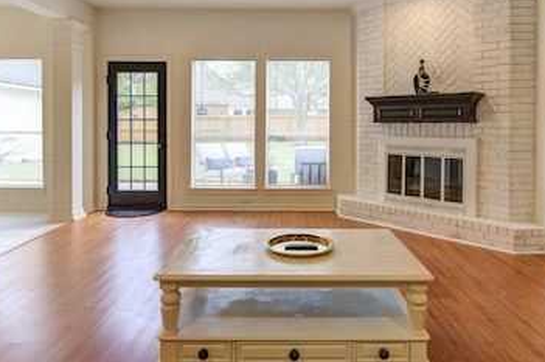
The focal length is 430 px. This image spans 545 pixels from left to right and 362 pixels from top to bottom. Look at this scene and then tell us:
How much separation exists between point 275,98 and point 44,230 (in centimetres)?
325

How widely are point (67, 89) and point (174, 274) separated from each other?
405cm

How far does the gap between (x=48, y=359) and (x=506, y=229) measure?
3.93 m

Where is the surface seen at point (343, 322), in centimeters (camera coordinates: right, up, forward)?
(37, -70, 227)

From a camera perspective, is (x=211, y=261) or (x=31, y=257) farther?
(x=31, y=257)

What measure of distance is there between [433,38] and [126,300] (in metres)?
4.11

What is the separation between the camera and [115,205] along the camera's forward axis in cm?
613

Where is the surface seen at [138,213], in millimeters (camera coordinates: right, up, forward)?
(-1770, -392, 5842)

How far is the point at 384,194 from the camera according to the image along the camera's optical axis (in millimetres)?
5396

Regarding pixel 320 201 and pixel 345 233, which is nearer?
pixel 345 233

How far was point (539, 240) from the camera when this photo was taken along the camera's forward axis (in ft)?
13.6

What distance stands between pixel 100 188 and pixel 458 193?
4662mm

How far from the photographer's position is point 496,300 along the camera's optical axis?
10.2ft

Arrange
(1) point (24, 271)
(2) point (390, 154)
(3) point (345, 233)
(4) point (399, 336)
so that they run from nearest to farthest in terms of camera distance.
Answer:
(4) point (399, 336) → (3) point (345, 233) → (1) point (24, 271) → (2) point (390, 154)

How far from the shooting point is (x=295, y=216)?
5726 mm

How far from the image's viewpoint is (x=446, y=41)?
4587 millimetres

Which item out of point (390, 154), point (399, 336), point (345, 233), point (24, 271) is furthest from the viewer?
point (390, 154)

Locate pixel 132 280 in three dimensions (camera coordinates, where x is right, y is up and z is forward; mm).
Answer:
(-1086, -748, 3505)

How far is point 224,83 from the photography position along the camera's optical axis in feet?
19.3

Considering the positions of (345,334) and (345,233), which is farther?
(345,233)

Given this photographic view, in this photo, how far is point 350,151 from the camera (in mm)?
5900

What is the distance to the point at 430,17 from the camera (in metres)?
4.68

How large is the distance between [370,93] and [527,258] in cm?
253
